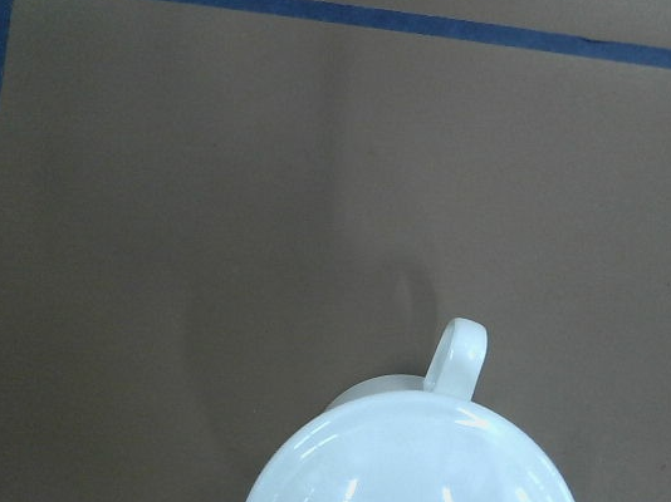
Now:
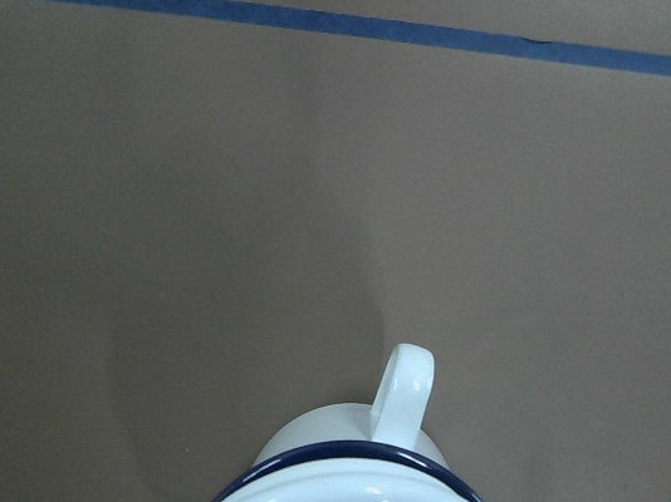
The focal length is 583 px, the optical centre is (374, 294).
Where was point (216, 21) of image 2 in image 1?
[293, 19]
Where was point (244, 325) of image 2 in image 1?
[309, 300]
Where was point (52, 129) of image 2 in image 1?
[142, 116]
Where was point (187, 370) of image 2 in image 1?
[257, 339]
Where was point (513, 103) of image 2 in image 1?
[568, 99]
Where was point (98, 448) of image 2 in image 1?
[175, 407]
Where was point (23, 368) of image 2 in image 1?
[110, 331]
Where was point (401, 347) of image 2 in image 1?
[457, 320]
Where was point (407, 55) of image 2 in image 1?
[469, 52]
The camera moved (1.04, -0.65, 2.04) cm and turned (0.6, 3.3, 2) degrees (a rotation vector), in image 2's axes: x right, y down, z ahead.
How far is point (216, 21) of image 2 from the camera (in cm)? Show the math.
In image 1: (293, 19)
Lens distortion: small
Corrected for the turn = (293, 19) rotated by (-0.6, -3.3, -2) degrees = (249, 27)
Shift in x = 249 - 216 = 33 px
Pixels from centre = 249 - 374 = -125 px
Depth = (focal length · move right - pixels from centre · move ahead) / shift = (583 · 1.04 - (-125) · 2.04) / 33 = (606.32 - (-255)) / 33 = 861.32 / 33 = 26.1 cm
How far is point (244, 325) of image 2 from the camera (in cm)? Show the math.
In image 1: (309, 300)
Lens distortion: small
Corrected for the turn = (309, 300) rotated by (-0.6, -3.3, -2) degrees = (275, 309)
Shift in x = 275 - 244 = 31 px
Pixels from centre = 275 - 374 = -99 px
Depth = (focal length · move right - pixels from centre · move ahead) / shift = (583 · 1.04 - (-99) · 2.04) / 31 = (606.32 - (-201.96)) / 31 = 808.28 / 31 = 26.1 cm
